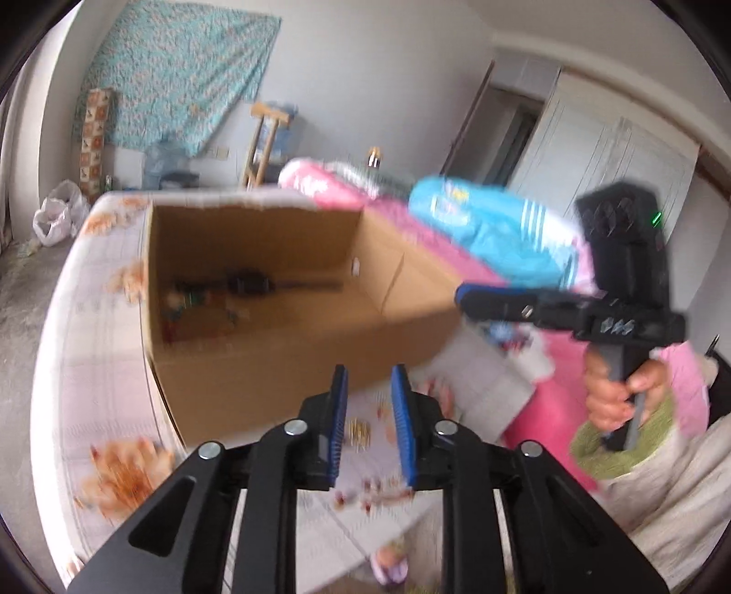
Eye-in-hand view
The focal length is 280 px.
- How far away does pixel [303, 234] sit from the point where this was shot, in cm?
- About 37.3 centimetres.
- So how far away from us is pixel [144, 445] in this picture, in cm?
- About 14.9 centimetres.
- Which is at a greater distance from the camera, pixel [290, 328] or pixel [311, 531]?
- Pixel [290, 328].
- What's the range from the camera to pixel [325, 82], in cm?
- About 164.4 centimetres.
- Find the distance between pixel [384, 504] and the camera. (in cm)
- About 19.1 centimetres.
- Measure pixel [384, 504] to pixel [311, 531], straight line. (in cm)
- About 6.6 centimetres.
